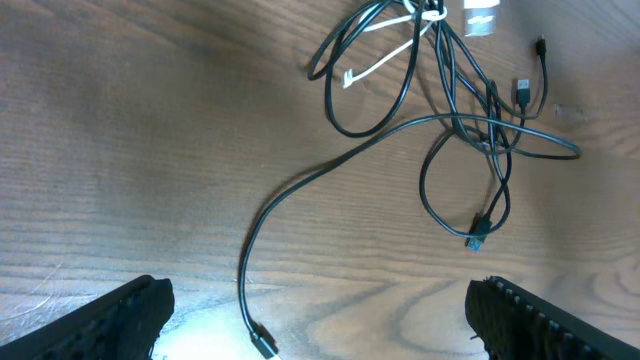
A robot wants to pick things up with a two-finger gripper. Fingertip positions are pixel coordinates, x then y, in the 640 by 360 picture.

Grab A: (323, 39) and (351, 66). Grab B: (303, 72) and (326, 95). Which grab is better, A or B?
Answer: A

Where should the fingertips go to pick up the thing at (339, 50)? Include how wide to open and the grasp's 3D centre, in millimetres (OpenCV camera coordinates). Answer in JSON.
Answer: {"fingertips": [[323, 45], [345, 67]], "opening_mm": 28, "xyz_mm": [12, -115, 300]}

